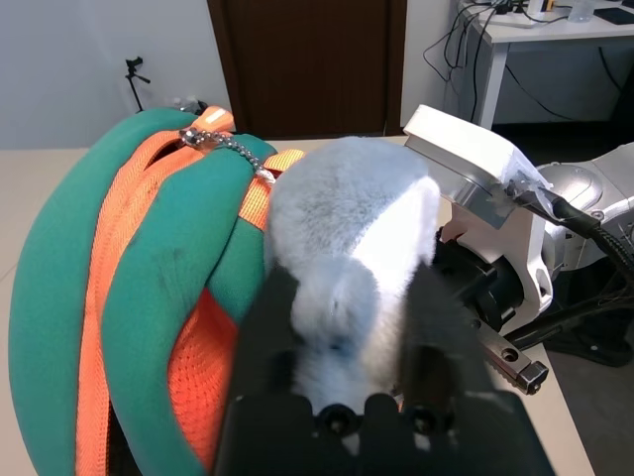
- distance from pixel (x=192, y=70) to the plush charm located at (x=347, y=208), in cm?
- Approx. 239.3 cm.
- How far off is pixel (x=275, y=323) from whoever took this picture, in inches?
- Approx. 3.2 in.
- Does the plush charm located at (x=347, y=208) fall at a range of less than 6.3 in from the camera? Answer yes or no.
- Yes.
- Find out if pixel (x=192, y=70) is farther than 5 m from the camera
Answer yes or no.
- No.
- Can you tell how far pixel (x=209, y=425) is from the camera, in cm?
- Approx. 12.5 cm.
